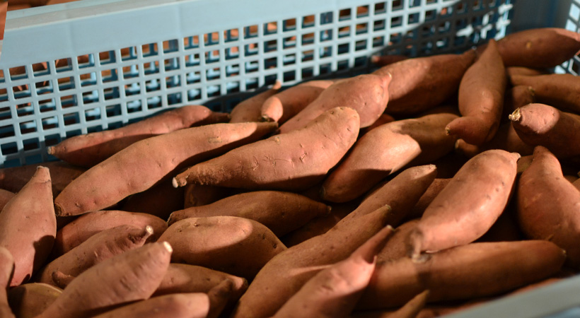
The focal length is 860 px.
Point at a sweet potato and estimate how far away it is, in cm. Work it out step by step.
Pixel: (152, 163)
Edges: (54, 203), (275, 123)
Apparent span = √((275 - 54)² + (203 - 123)²) = 235 px
Actual span ≈ 21.0 cm
Distance from the camera = focal length · actual span / apparent span = 860 · 21.0 / 235 = 76.9 cm
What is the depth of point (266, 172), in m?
0.76
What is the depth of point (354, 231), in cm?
67.8
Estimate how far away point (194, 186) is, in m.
0.78
